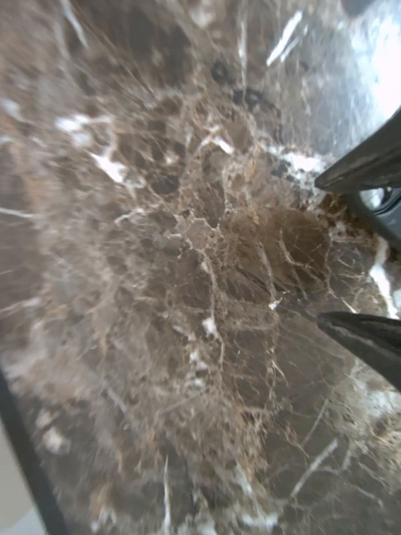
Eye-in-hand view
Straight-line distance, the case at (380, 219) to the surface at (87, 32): 16.6 cm.
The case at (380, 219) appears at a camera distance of 11.0 cm.
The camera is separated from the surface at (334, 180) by 8.0 cm.
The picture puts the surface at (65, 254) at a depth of 12.1 cm.
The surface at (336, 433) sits 12.9 cm from the camera.
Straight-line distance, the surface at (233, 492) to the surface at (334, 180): 17.1 cm.
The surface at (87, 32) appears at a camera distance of 10.4 cm.
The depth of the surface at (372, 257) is 11.4 cm.
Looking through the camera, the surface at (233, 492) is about 13.7 cm away.
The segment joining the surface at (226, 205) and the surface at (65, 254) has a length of 8.5 cm.
